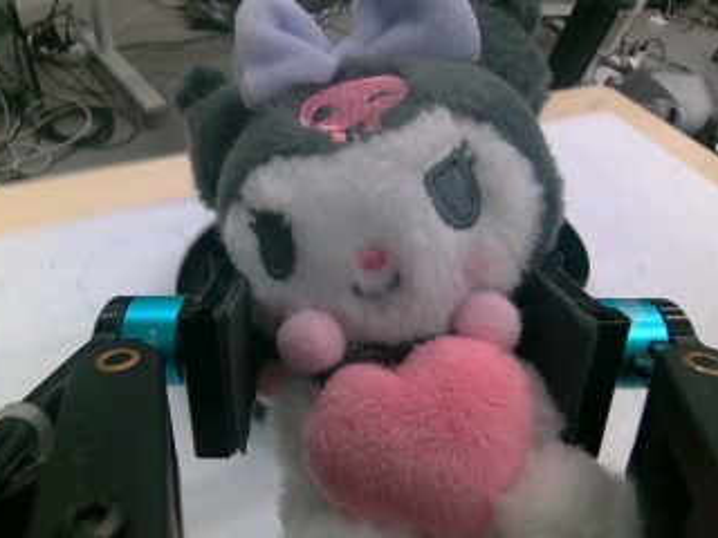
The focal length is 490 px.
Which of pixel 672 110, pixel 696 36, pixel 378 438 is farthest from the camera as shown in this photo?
pixel 696 36

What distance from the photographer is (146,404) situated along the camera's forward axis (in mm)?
62

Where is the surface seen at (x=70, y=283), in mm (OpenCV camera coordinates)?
(-178, 9, 291)

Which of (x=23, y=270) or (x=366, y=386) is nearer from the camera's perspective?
(x=366, y=386)

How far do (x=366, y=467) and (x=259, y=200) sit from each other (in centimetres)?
4.8

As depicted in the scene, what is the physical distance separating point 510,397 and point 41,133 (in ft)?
5.202

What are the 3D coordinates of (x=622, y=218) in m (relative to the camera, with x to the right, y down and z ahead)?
(0.241, -0.046, 0.456)

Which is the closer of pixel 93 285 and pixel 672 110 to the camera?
pixel 93 285

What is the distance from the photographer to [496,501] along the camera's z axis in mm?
66

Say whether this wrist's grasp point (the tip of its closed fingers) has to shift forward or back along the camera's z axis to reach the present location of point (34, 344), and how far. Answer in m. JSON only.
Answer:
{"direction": "forward", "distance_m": 0.147}

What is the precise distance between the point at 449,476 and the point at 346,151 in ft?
0.178

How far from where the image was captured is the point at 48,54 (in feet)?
5.084

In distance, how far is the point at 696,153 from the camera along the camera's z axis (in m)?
0.586

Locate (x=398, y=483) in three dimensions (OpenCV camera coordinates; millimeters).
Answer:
(5, 29, 67)

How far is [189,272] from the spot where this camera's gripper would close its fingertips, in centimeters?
19.8

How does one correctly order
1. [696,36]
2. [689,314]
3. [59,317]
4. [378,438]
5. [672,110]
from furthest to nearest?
1. [696,36]
2. [672,110]
3. [689,314]
4. [59,317]
5. [378,438]

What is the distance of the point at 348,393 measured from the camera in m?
0.073

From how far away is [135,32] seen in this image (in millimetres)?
1779

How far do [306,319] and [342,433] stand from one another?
2.3cm

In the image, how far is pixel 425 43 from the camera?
0.314 feet

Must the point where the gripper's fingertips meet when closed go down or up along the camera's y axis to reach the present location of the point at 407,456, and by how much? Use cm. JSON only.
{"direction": "down", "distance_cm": 1.8}

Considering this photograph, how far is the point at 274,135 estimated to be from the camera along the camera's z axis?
8.9cm

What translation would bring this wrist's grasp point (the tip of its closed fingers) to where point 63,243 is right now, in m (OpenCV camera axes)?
(-0.198, -0.024, 0.196)

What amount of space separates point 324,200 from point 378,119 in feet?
0.058

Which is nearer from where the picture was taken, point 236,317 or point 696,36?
point 236,317

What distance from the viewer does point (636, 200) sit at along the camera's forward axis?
48.2 centimetres

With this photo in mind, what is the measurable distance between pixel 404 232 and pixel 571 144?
0.514 metres
